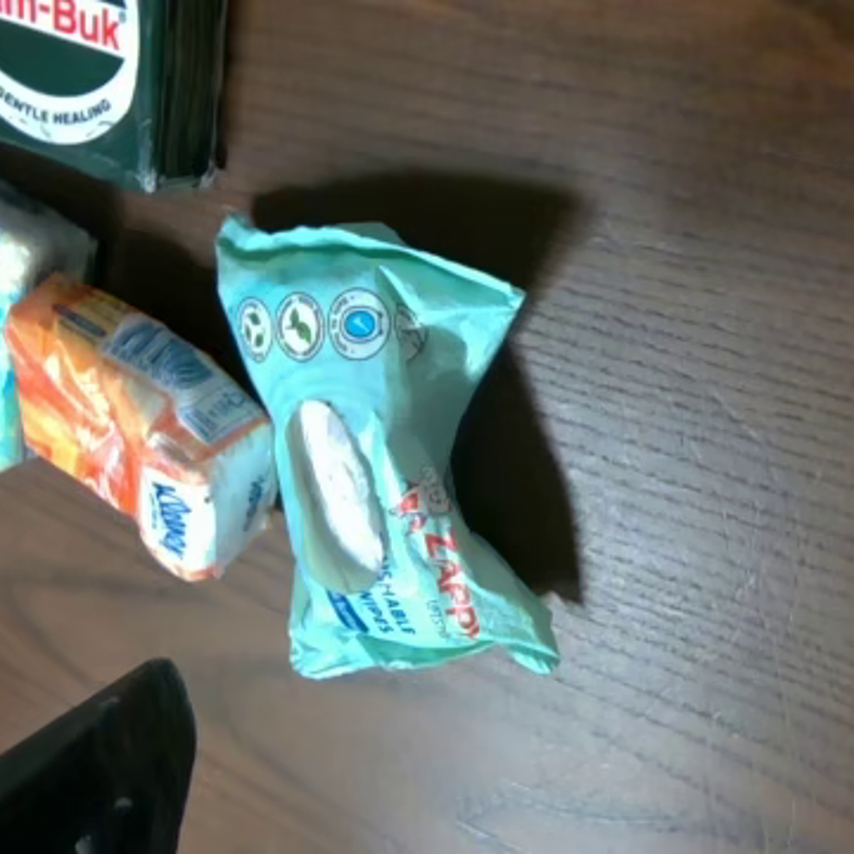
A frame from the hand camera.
**my fingertips and the green Zam-Buk tin @ <81, 79>, less than 0.3 m apart?**
yes

**Under 0.04 m from my fingertips to the mint-green pouch @ <371, 323>?**
no

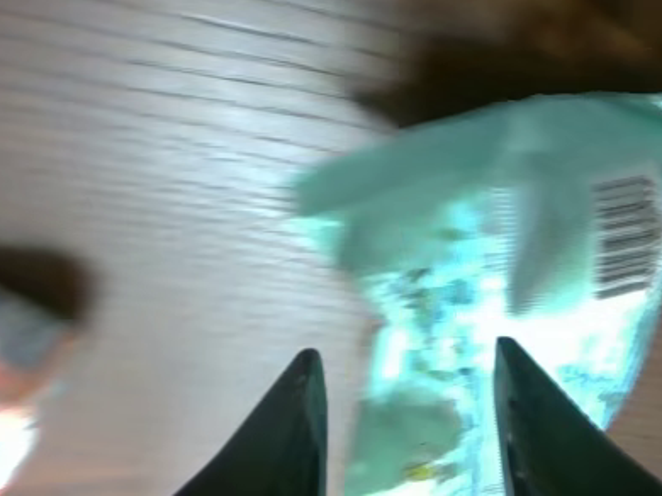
**my fingertips and the mint-green pouch @ <506, 225>, less than 0.02 m apart?**
no

**Under 0.036 m from my fingertips to the barcode @ <630, 218>?**
no

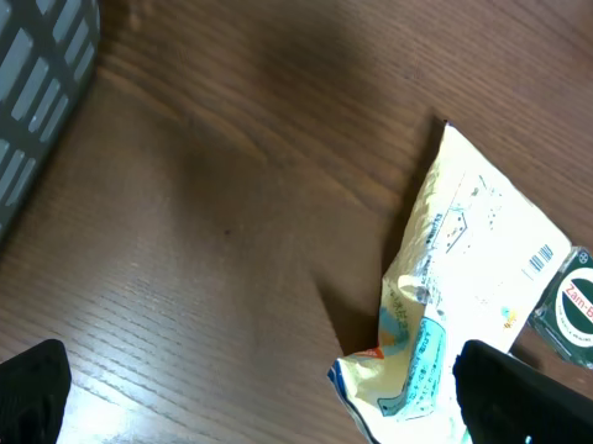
**my fingertips and the small barcode @ <540, 259>, less than 0.1 m apart?**
no

**Under 0.08 m from my fingertips to the yellow-white pouch @ <484, 247>?**
no

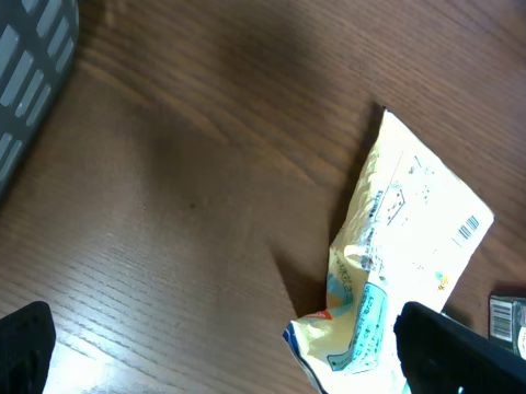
**my fingertips and the barcode @ <500, 308>, less than 0.14 m apart?**
no

